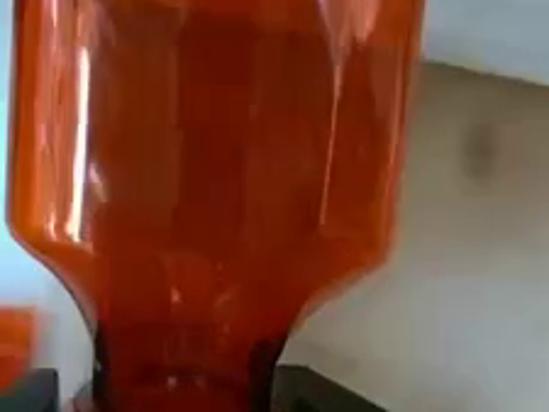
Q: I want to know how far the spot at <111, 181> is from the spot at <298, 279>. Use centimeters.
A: 2.3 centimeters
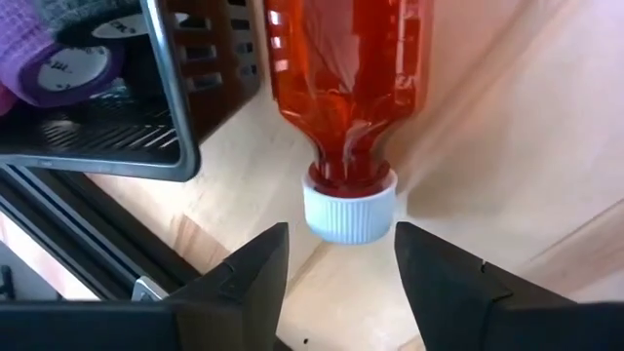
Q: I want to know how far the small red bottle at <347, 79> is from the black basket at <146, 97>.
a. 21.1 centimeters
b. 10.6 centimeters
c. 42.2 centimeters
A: b.
